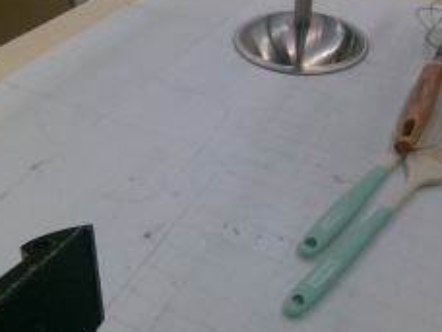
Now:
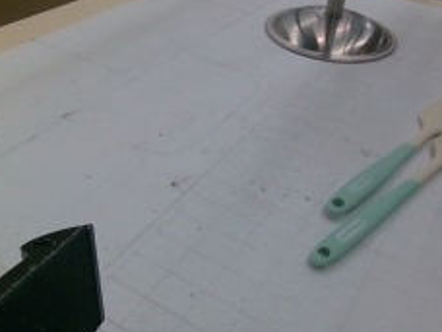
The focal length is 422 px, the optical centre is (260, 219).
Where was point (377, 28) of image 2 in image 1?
[347, 31]
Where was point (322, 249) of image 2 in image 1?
[296, 296]
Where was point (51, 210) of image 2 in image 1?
hidden
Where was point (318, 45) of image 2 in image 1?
[290, 58]
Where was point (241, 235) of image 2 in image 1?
[215, 287]
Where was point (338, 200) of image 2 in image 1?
[311, 240]
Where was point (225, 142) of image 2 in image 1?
[197, 181]
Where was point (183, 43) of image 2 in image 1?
[150, 69]
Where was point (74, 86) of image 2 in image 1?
[42, 131]
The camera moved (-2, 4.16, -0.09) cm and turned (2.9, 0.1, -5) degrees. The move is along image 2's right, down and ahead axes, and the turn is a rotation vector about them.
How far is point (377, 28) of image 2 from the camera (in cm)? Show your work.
Match in image 1: (347, 31)
Lens distortion: small
With the camera's turn undone = (347, 31) rotated by (-2.9, -0.1, 5) degrees = (359, 64)
Disparity in y = 64 - 28 = 36 px
Pixels from centre = 64 - 219 = -155 px
Depth = (focal length * move down - pixels from centre * move ahead) / disparity = (422 * 4.16 - (-155) * (-0.09)) / 36 = (1755.52 - 13.95) / 36 = 1741.57 / 36 = 48.4 cm
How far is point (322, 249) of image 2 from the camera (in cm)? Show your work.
Match in image 1: (296, 296)
Lens distortion: small
With the camera's turn undone = (296, 296) rotated by (-2.9, -0.1, 5) degrees = (288, 321)
Disparity in y = 321 - 249 = 72 px
Pixels from centre = 321 - 219 = 102 px
Depth = (focal length * move down - pixels from centre * move ahead) / disparity = (422 * 4.16 - 102 * (-0.09)) / 72 = (1755.52 - (-9.18)) / 72 = 1764.7 / 72 = 24.5 cm
